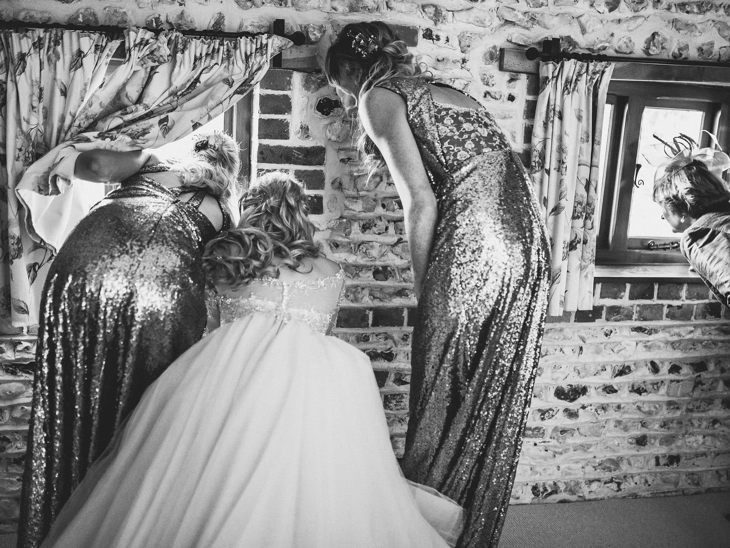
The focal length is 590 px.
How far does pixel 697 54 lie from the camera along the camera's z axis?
2772mm

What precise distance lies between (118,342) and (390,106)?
45.5 inches

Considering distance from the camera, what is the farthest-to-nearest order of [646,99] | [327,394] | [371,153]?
[646,99] > [371,153] > [327,394]

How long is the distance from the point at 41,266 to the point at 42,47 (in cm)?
81

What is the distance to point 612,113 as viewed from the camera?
2892 millimetres

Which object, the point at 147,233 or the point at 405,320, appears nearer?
the point at 147,233

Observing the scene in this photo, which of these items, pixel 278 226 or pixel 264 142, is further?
pixel 264 142

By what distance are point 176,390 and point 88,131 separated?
1113 millimetres

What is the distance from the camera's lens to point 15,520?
7.92ft

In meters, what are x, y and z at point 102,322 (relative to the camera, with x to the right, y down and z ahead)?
(-0.81, 0.15, 1.78)

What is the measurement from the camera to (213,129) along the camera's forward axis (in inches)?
97.4

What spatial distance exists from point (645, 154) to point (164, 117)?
229 cm

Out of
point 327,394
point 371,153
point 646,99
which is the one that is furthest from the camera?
point 646,99

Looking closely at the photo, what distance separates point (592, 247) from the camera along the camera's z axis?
266cm

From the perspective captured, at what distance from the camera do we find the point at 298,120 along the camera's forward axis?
95.2 inches

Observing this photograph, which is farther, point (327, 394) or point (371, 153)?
point (371, 153)

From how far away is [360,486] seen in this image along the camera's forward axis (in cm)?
155

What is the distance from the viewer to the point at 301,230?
6.32ft

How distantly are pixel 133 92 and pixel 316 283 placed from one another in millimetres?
1056

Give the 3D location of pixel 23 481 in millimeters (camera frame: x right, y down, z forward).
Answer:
(-1073, 651, 1826)

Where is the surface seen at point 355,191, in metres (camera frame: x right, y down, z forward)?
(-0.04, -0.35, 2.48)

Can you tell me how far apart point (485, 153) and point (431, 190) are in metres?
0.21

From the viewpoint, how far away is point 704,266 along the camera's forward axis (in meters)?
2.41
